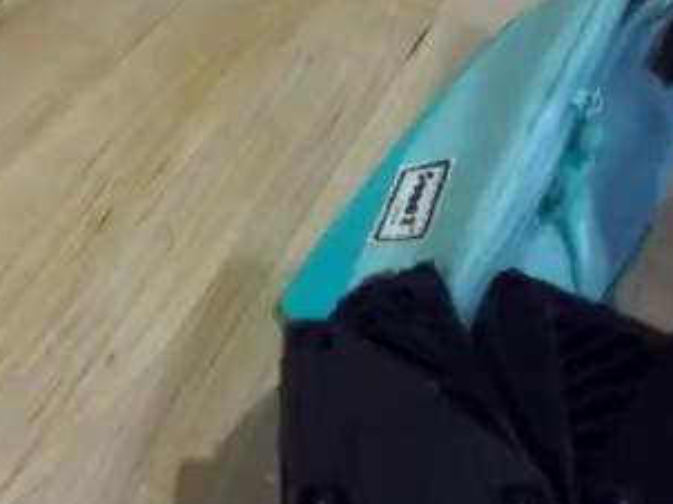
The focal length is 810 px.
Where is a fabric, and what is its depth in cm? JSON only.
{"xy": [524, 177], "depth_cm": 19.9}
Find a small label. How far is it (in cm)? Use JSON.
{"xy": [404, 221], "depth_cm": 22.5}
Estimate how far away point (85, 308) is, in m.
0.240
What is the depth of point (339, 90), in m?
0.327
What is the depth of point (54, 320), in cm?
23.5
